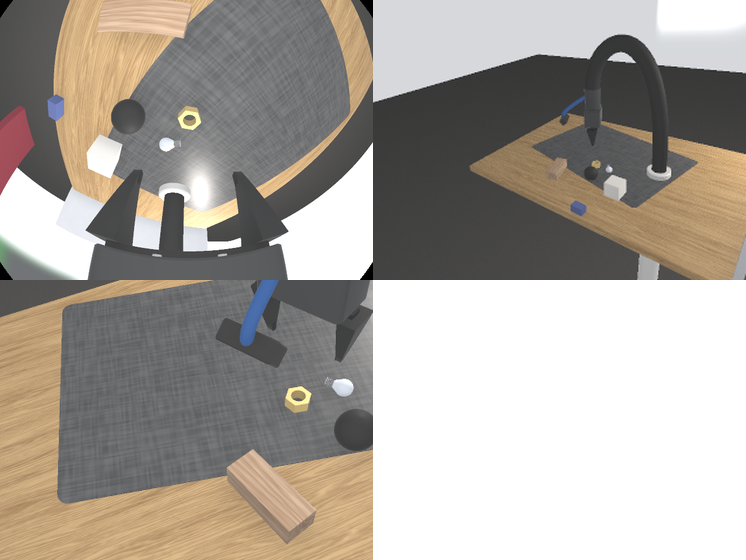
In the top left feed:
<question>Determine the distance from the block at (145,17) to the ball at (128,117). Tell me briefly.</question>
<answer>Approximately 12.8 cm.</answer>
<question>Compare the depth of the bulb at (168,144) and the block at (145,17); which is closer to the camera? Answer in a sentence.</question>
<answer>The block is nearer.</answer>
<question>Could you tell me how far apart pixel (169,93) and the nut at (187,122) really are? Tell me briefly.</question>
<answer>roughly 5.6 cm</answer>
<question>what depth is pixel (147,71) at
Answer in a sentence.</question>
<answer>The camera is 17.9 cm from pixel (147,71).</answer>
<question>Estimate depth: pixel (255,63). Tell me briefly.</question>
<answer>16.5 cm or so.</answer>
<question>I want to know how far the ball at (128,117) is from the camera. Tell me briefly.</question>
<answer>Close to 17.3 cm.</answer>
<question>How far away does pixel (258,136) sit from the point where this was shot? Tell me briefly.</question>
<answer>25.0 cm from the camera.</answer>
